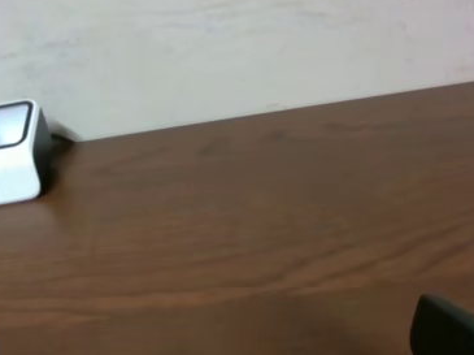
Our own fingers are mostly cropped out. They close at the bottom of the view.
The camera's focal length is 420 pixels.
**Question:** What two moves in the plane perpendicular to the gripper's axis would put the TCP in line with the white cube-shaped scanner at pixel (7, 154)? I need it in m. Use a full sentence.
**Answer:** In the end effector's frame, pointing the fingers straight at the white cube-shaped scanner at pixel (7, 154) calls for a shift of 0.207 m left and 0.091 m down.

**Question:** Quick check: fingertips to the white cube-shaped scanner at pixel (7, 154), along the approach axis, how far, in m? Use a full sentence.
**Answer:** Moving straight along its axis, the tool tip reaches the level of the white cube-shaped scanner at pixel (7, 154) after 0.369 m.

